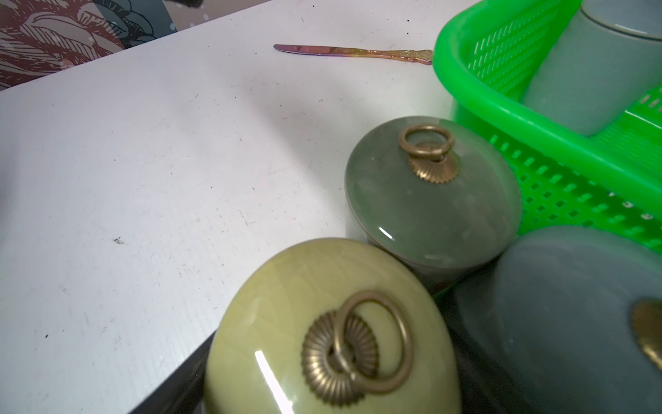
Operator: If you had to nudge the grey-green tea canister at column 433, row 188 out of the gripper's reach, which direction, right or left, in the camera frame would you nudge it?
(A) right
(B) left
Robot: A
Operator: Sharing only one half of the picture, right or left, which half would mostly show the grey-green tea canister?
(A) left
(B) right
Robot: B
